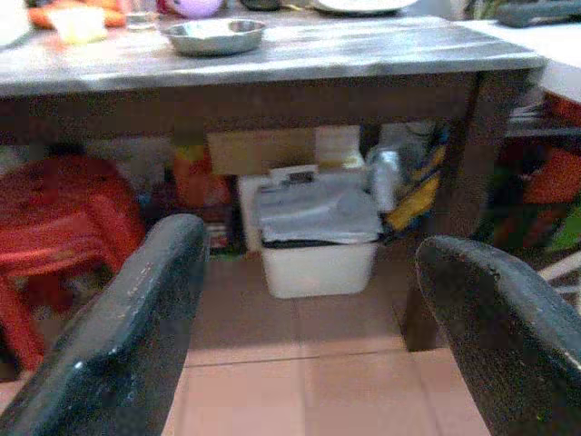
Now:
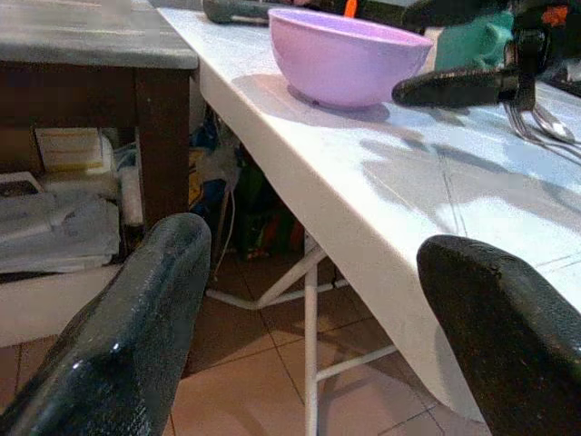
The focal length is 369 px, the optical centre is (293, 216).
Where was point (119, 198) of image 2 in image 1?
[371, 189]
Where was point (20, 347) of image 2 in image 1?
[295, 301]
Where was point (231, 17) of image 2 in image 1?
[530, 20]
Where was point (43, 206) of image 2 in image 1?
[322, 192]
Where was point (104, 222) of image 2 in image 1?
[367, 207]
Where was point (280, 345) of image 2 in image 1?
hidden
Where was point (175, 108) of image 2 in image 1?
[510, 101]
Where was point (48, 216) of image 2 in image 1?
[326, 199]
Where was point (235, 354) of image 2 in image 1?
hidden
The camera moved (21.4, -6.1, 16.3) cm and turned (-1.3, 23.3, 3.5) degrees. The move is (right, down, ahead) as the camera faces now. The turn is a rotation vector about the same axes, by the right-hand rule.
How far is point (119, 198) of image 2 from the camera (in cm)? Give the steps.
Match in image 1: (371, 189)
Lens distortion: small
Corrected for the turn = (371, 189) rotated by (1.3, -23.3, -3.5) degrees = (217, 180)
Shift in x = 217 − 119 = 98 px
Pixels from centre = 217 − 293 = -76 px
Depth = (focal length × move right − pixels from centre × move ahead) / shift = (369 × 21.4 − (-76) × 16.3) / 98 = (7896.6 − (-1238.8)) / 98 = 9135.4 / 98 = 93.2 cm
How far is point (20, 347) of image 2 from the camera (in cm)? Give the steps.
Match in image 1: (295, 301)
Lens distortion: small
Corrected for the turn = (295, 301) rotated by (1.3, -23.3, -3.5) degrees = (143, 303)
Shift in x = 143 − 20 = 123 px
Pixels from centre = 143 − 293 = -150 px
Depth = (focal length × move right − pixels from centre × move ahead) / shift = (369 × 21.4 − (-150) × 16.3) / 123 = (7896.6 − (-2445)) / 123 = 10341.6 / 123 = 84.1 cm
